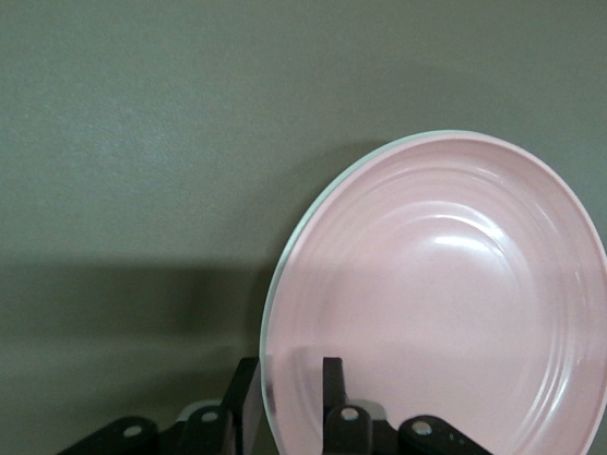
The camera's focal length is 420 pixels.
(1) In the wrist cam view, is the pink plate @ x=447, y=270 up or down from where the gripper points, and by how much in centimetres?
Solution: up: 3.4
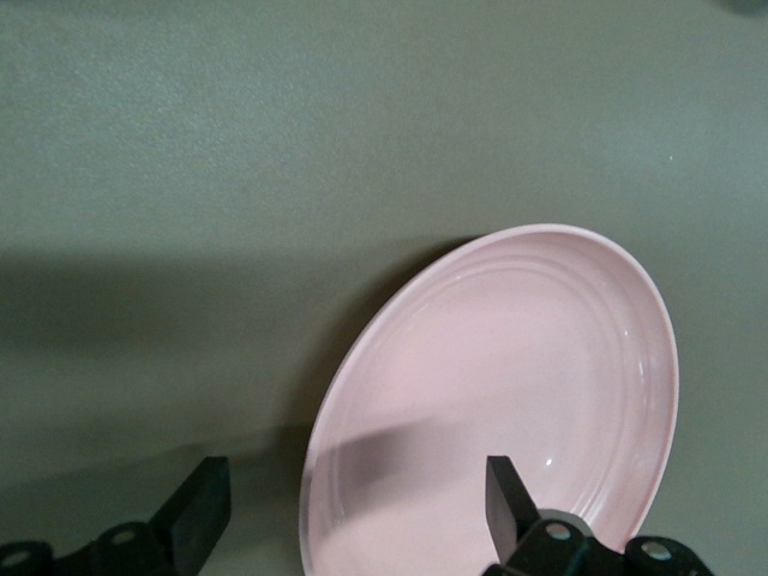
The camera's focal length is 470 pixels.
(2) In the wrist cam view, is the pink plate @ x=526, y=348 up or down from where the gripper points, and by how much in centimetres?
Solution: up: 3.2
